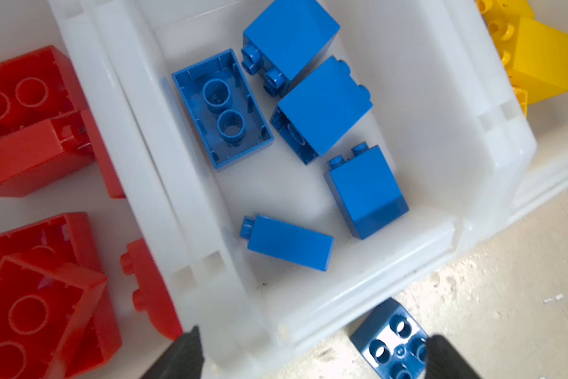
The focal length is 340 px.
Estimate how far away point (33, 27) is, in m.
0.14
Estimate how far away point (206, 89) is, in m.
0.17
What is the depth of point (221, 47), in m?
0.19
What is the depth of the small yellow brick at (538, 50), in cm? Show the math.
Real size: about 4.7 cm
Endpoints: (524, 16), (557, 94)
Size in pixels = sqrt((557 - 524)^2 + (94 - 16)^2) = 85 px
Distance from the camera = focal length * real size / size in pixels = 340 * 4.7 / 85 = 18.8 cm
